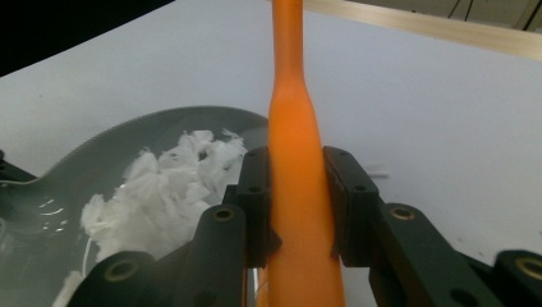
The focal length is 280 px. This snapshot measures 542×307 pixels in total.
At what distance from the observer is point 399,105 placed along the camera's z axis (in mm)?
229

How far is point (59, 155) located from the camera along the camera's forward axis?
23.5 cm

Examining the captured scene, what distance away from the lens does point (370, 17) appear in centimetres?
38.6

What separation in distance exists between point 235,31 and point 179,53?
0.258ft

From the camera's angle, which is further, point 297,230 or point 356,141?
point 356,141

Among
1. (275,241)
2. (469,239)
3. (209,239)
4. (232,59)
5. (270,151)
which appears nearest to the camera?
(209,239)

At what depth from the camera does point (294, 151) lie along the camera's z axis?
0.113 metres

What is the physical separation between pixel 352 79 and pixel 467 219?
15.3 cm

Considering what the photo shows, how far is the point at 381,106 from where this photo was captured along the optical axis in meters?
0.231

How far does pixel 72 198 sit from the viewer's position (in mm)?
177

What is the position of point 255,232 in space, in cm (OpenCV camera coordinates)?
(-0.4, 2.3, 7.9)

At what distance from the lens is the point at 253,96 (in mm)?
260

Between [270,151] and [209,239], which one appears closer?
[209,239]

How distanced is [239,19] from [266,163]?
1.111 feet

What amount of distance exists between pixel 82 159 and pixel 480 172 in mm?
260

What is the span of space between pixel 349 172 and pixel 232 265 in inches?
1.97

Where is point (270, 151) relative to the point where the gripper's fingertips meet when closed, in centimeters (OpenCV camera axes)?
(-0.9, -0.7, 1.0)

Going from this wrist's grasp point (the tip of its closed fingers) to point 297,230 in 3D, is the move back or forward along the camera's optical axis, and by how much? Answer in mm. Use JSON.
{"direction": "back", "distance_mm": 28}

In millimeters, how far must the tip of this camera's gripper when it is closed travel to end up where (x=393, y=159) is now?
111

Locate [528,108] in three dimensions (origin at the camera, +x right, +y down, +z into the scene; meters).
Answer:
(0.198, -0.034, 0.212)

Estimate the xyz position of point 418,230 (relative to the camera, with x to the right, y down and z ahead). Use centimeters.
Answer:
(3.4, 1.8, 6.3)

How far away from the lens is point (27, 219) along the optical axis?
16.8 centimetres

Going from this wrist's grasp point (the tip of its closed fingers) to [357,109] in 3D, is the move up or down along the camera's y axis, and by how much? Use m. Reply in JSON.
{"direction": "up", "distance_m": 0.043}

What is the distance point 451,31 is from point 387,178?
0.892ft

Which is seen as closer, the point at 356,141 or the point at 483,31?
the point at 356,141

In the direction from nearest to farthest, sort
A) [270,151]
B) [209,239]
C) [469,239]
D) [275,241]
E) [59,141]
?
1. [209,239]
2. [275,241]
3. [270,151]
4. [469,239]
5. [59,141]

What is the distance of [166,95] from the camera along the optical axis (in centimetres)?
27.8
